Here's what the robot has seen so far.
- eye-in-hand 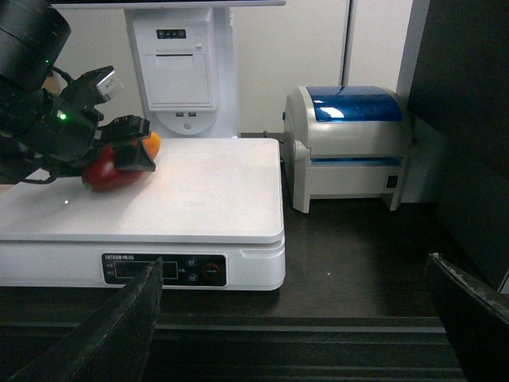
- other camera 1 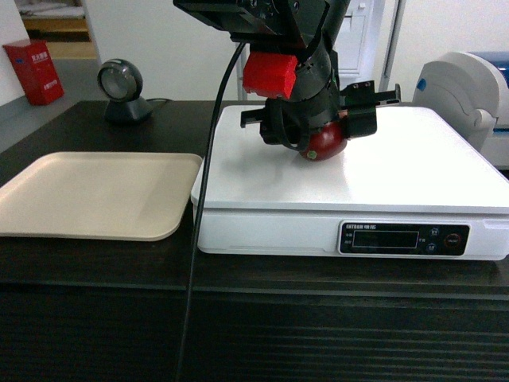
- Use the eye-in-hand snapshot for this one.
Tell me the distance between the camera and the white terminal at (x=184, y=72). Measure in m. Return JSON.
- {"result_m": 0.55}
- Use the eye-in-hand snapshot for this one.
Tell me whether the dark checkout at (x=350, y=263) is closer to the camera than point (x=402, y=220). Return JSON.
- {"result": true}
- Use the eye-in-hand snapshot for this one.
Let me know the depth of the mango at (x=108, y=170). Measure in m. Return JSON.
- {"result_m": 0.37}
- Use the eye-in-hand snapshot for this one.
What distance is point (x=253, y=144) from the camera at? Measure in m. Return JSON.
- {"result_m": 0.54}
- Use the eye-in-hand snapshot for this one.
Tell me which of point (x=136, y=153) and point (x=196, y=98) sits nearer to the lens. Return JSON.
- {"result": "point (x=136, y=153)"}
